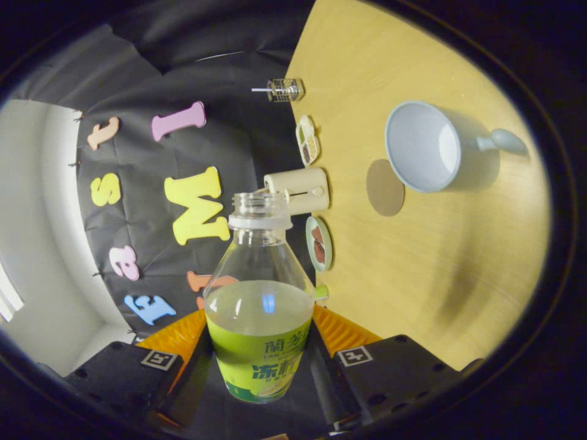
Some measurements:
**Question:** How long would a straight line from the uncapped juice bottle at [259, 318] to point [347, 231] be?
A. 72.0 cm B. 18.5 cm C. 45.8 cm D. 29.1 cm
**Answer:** C.

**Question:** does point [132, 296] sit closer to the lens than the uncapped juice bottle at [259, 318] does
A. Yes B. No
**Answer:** B.

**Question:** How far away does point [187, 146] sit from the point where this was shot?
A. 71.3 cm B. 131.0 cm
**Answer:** A.

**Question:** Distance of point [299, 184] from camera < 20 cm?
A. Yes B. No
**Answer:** B.

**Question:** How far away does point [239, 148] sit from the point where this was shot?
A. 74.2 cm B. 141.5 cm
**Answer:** A.

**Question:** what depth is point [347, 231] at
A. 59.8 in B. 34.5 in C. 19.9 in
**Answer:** C.

